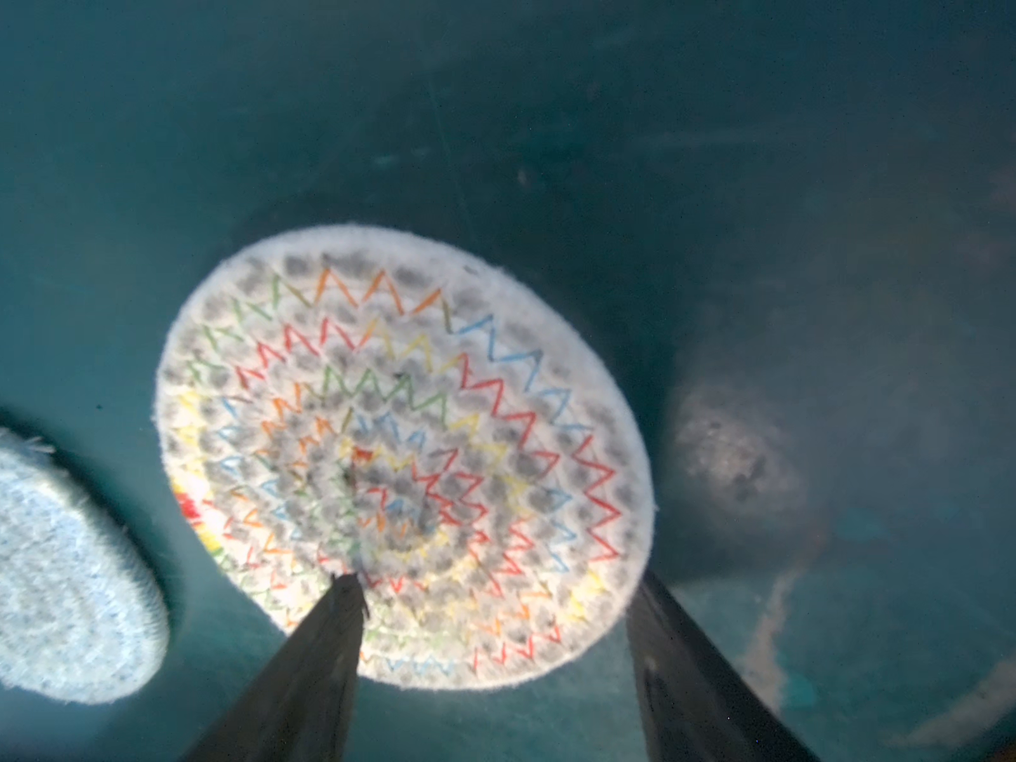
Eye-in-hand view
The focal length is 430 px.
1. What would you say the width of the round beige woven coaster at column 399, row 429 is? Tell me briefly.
The round beige woven coaster at column 399, row 429 is approximately 9.8 centimetres in width.
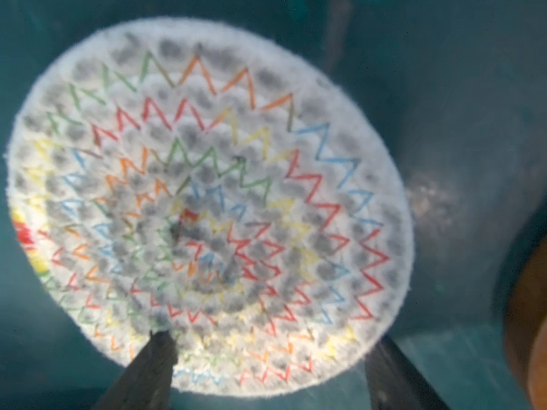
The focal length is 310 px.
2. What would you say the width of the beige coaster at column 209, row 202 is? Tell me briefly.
The beige coaster at column 209, row 202 is approximately 10.3 centimetres in width.
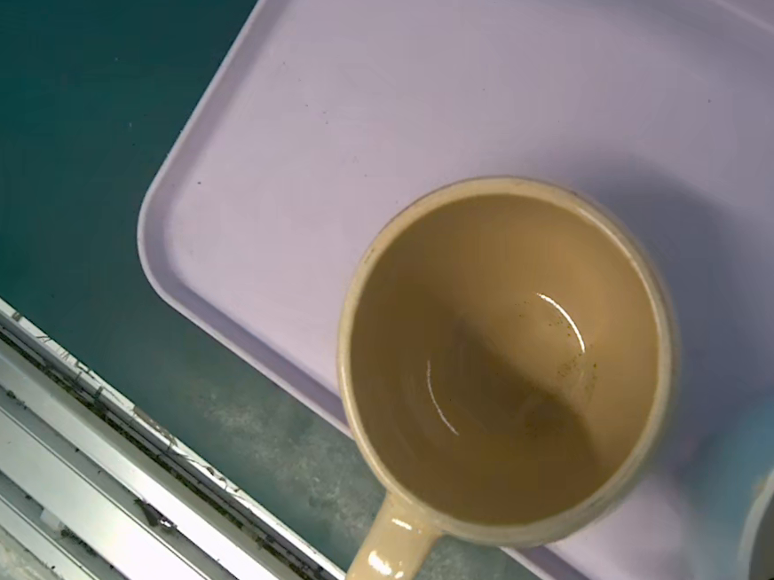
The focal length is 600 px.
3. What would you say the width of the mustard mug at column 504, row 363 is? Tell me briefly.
The mustard mug at column 504, row 363 is approximately 8.2 centimetres in width.
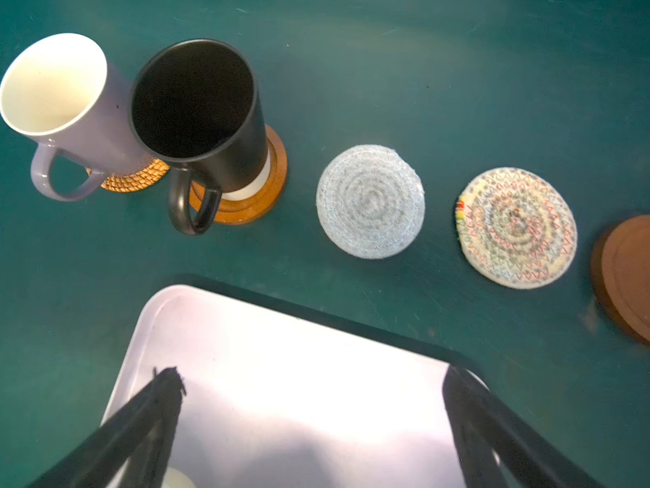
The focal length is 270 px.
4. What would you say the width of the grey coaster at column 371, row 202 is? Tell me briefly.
The grey coaster at column 371, row 202 is approximately 10.8 centimetres in width.
